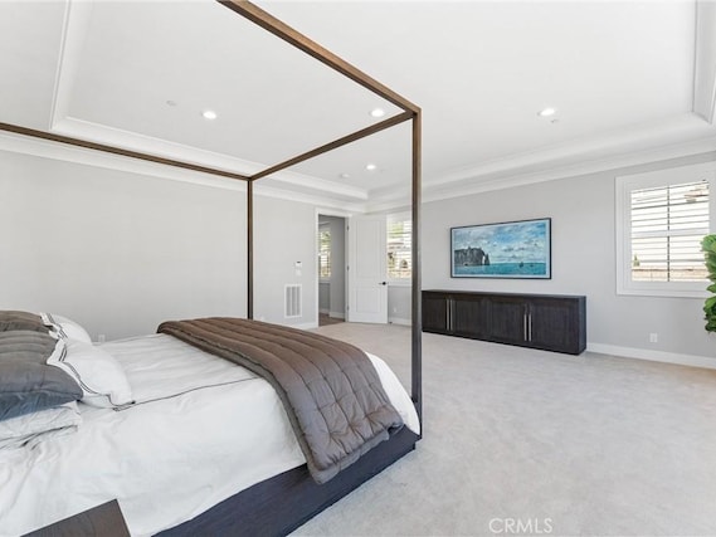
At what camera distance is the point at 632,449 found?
2.30 meters

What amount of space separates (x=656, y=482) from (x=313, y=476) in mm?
1878

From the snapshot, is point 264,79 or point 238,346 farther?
point 264,79

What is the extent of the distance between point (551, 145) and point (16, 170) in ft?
19.9

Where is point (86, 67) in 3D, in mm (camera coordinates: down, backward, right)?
(-1487, -2502, -2013)

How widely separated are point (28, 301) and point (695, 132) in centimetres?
725

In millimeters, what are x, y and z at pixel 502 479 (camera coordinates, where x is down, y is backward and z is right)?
(1166, -1974, 792)

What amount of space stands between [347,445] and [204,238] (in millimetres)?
4181

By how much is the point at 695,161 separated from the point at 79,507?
5.95 m

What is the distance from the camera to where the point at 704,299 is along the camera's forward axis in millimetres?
4110

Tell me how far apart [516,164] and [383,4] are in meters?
3.55

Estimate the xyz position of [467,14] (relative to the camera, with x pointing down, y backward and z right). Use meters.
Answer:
(-1.53, -2.15, 0.65)

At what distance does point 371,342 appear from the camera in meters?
5.26

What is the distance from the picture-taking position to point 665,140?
406 centimetres

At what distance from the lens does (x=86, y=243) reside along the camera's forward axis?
12.8 ft

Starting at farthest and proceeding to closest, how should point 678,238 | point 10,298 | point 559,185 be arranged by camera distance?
point 559,185, point 678,238, point 10,298

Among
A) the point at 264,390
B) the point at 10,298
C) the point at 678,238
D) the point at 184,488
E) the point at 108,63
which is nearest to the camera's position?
the point at 184,488

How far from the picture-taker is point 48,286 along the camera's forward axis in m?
3.67

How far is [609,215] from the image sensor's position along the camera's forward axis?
470 centimetres

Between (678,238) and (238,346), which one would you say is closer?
(238,346)

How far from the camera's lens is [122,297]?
164 inches

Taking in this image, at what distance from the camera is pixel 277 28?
158 cm

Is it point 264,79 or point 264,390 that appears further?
point 264,79
